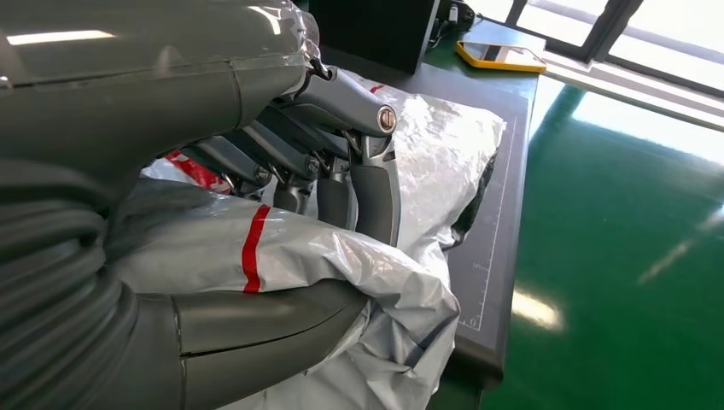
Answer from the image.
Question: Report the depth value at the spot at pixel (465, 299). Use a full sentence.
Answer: Along the camera's viewing axis, the spot at pixel (465, 299) is 20.7 cm out.

